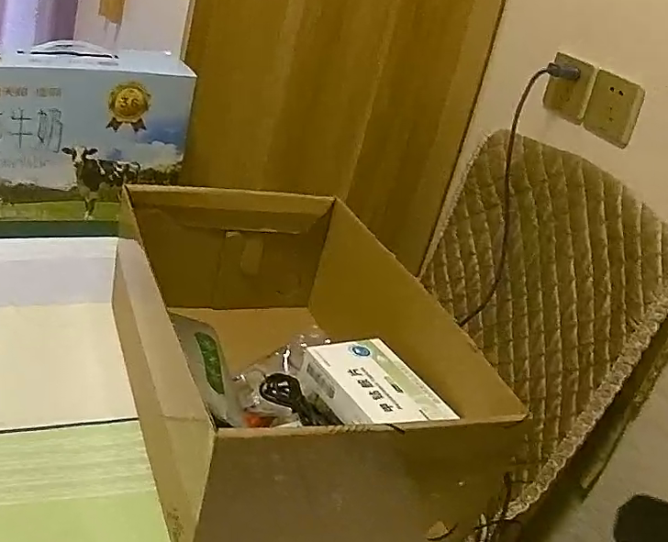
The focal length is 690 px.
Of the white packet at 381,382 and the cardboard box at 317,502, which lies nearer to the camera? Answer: cardboard box
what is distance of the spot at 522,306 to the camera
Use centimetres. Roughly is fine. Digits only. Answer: 94
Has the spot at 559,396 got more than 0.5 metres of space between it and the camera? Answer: yes
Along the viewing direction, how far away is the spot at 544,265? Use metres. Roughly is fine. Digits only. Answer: 0.92
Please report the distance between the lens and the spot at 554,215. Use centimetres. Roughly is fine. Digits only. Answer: 91
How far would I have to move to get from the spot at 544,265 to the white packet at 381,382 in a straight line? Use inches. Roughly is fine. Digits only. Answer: 20
